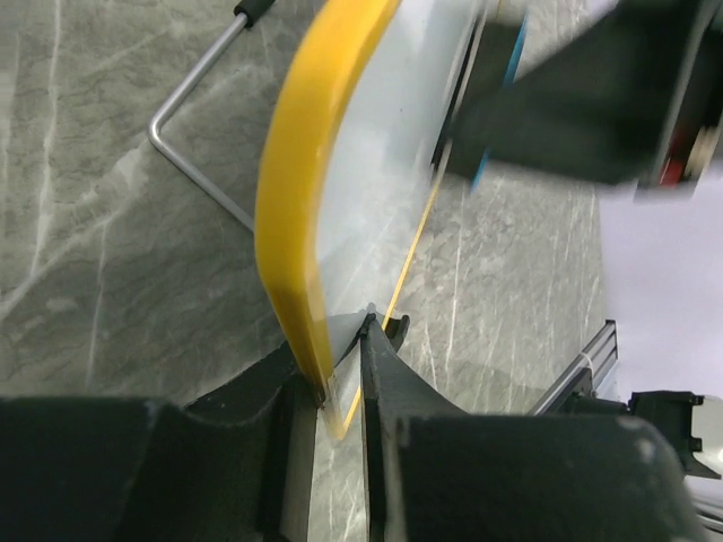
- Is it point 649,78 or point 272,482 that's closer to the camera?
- Point 272,482.
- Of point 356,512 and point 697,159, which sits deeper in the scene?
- Point 356,512.
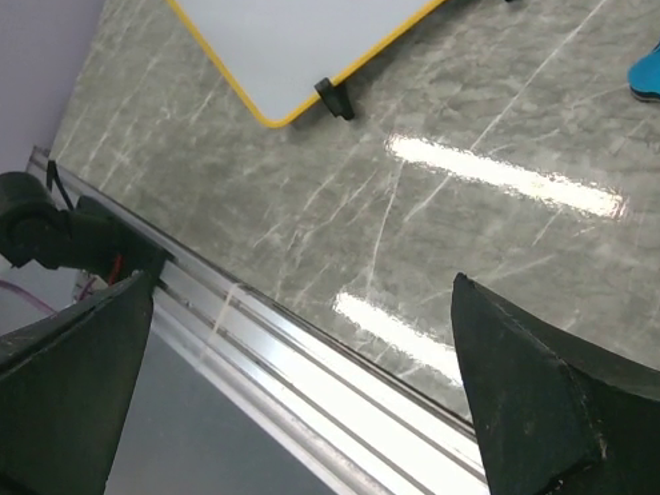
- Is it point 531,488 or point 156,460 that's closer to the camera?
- Point 531,488.
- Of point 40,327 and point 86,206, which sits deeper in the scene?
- Point 86,206.
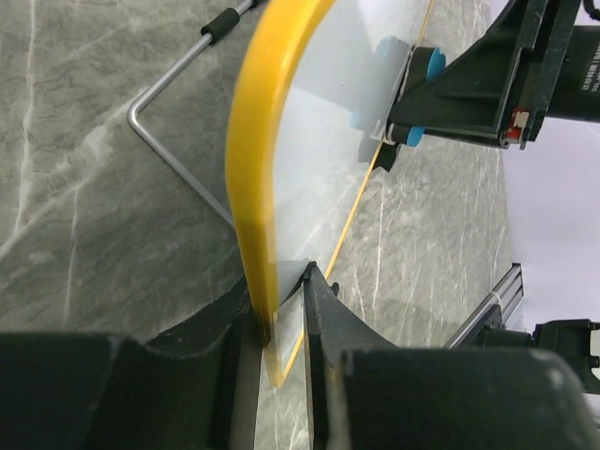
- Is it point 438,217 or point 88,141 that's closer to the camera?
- Point 88,141.
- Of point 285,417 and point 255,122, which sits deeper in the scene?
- Point 285,417.
